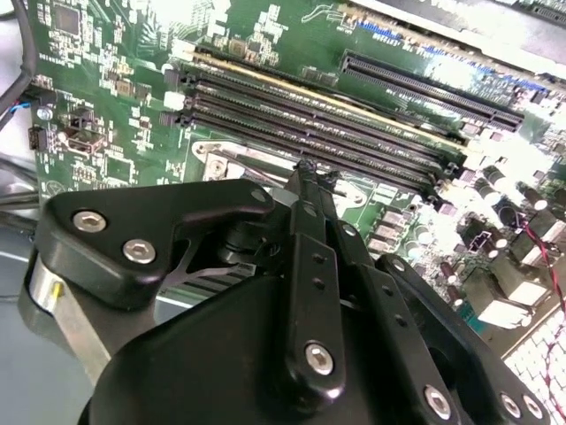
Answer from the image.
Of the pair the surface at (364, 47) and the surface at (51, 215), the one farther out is the surface at (364, 47).
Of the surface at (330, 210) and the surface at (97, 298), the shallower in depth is the surface at (97, 298).
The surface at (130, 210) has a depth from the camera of 81 mm.
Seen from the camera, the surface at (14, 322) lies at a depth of 209 mm.
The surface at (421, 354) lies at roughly 75 mm from the camera.
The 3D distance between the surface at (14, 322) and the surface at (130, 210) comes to 192 mm.
